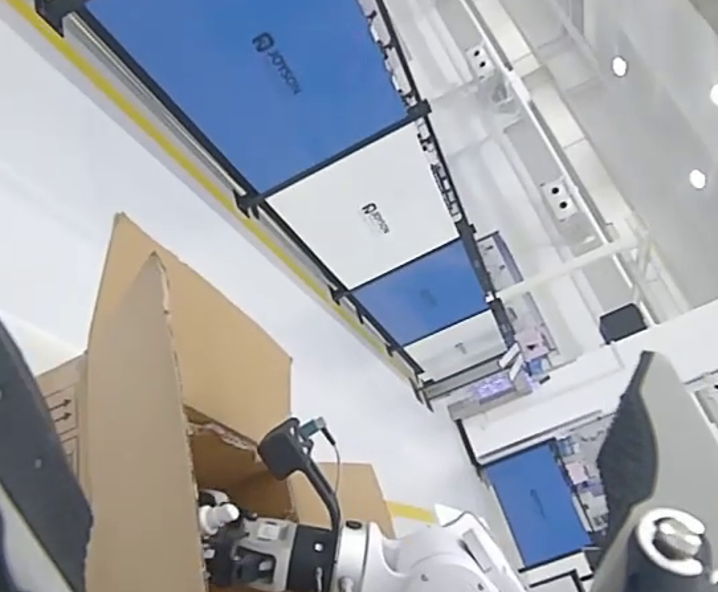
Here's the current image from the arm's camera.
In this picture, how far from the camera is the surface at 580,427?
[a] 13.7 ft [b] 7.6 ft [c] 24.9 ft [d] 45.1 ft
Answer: [c]
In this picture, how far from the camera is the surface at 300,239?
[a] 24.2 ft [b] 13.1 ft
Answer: [b]
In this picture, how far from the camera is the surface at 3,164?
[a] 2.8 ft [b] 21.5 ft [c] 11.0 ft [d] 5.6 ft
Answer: [d]
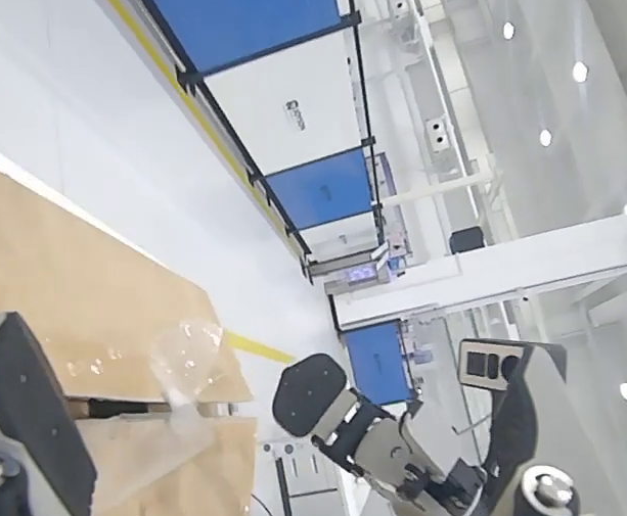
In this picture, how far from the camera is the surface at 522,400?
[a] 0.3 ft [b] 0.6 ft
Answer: [a]
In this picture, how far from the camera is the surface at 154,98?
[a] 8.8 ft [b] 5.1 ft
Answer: [a]
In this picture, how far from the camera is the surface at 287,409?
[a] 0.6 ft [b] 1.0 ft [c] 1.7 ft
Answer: [b]
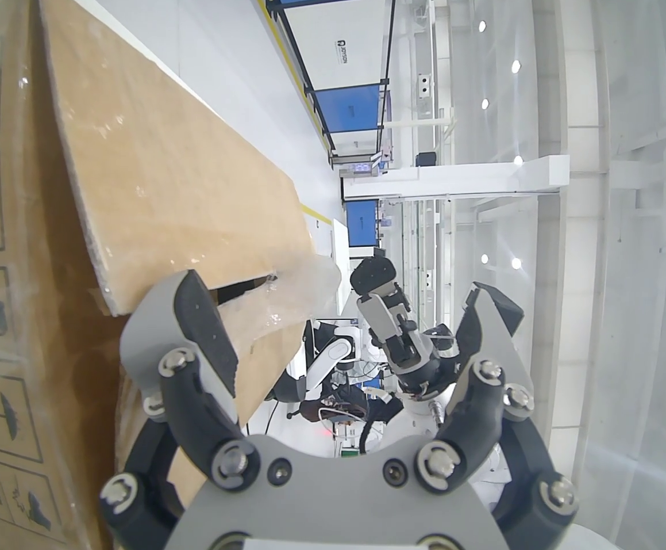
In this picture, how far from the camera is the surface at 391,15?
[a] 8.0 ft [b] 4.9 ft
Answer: [a]
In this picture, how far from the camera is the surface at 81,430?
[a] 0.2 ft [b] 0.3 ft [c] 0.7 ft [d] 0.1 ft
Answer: [b]
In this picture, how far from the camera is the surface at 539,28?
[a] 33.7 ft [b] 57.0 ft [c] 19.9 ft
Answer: [c]
